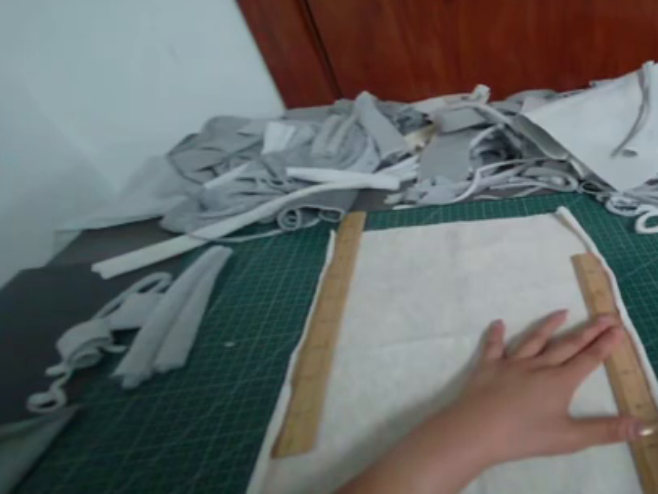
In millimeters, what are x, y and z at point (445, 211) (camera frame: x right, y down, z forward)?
(121, -50, 608)

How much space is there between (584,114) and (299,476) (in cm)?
48.9

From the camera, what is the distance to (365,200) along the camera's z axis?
676 millimetres

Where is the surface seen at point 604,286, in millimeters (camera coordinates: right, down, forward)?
(231, 58, 431)

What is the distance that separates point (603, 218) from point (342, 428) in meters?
0.341

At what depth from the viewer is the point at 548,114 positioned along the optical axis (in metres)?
0.542

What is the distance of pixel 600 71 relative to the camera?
77.9 centimetres

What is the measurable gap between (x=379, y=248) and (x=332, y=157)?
18.3 centimetres

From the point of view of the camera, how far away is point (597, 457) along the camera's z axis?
1.057 feet

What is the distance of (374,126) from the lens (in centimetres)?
72.8

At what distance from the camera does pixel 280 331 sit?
0.516m

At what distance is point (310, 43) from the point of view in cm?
83.3

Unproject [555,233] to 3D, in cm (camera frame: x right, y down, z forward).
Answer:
(21.6, -1.0, 50.7)

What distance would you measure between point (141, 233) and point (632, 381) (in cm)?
60.1

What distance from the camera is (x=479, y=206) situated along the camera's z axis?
23.61 inches

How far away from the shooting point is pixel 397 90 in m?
0.882

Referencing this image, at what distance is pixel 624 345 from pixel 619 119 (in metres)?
0.335

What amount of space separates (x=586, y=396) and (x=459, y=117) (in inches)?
19.33
